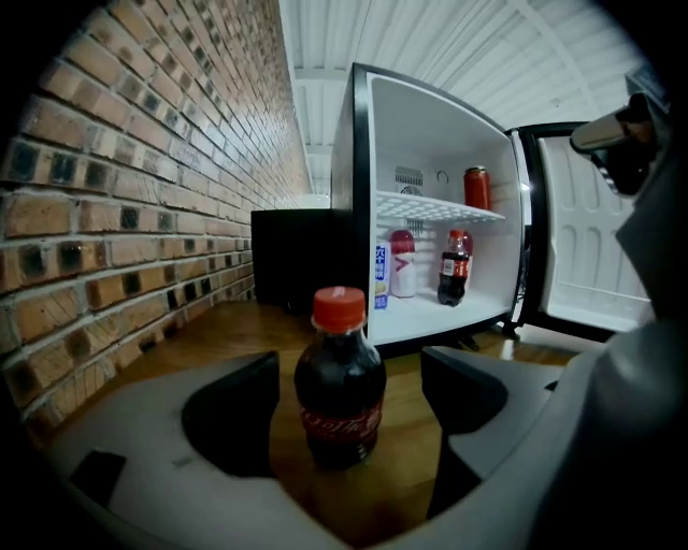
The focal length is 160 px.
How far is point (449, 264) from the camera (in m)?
0.294
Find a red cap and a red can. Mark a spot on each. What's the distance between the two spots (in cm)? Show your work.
Red cap: at (338, 306), depth ~ 7.8 cm
Red can: at (476, 178), depth ~ 27.8 cm
Offset in the image plane ~ 38.0 cm
Depth offset = 27.8 - 7.8 = 20.0 cm
Straight-line distance = sqrt(offset in the image plane**2 + depth offset**2) = sqrt(38.0**2 + 20.0**2) = 42.9 cm
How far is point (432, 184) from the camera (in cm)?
40.6
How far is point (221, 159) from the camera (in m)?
0.404
